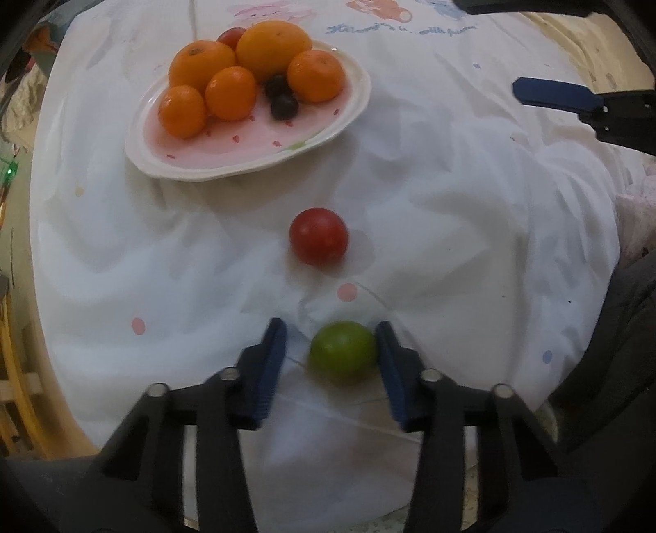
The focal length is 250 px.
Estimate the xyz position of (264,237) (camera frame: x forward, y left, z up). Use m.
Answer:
(0.140, 0.037, 0.015)

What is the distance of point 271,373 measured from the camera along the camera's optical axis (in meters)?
0.091

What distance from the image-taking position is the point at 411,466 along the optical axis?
0.106 meters

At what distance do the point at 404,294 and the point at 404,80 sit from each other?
190mm

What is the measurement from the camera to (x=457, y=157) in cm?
16.1

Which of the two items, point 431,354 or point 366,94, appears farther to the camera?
point 366,94

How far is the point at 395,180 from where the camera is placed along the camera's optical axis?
0.154m

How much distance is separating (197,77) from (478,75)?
288 millimetres

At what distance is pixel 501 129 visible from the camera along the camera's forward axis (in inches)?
6.82

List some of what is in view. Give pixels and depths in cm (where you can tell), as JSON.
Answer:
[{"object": "pink-and-white plate", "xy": [246, 169], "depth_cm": 11.9}, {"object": "red round fruit", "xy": [318, 236], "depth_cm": 12.3}, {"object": "person", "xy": [614, 328]}, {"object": "small green fruit", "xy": [344, 356], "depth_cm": 10.1}]

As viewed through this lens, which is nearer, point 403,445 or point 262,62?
point 403,445

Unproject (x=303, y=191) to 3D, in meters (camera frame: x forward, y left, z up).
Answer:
(0.149, 0.016, 0.044)

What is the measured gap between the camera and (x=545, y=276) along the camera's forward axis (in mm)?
138

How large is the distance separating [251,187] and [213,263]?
51 mm

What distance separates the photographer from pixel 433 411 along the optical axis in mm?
60

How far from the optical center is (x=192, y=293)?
126 millimetres

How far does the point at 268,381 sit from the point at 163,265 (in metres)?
0.097

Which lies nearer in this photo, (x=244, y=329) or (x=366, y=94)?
(x=244, y=329)
